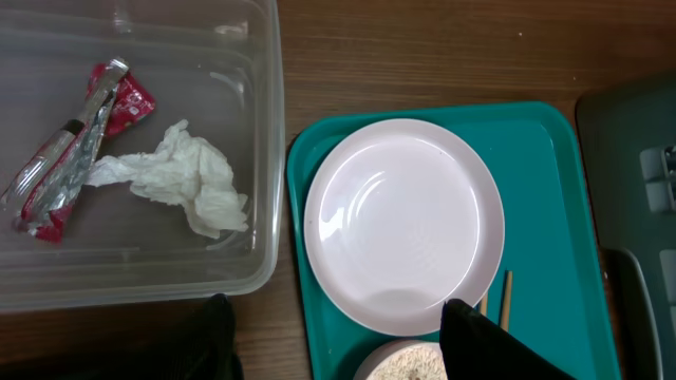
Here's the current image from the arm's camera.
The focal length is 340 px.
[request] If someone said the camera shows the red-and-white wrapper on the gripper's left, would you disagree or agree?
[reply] Agree.
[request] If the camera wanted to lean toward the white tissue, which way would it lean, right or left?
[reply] Left.
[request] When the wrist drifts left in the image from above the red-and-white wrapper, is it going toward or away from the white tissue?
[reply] Away from.
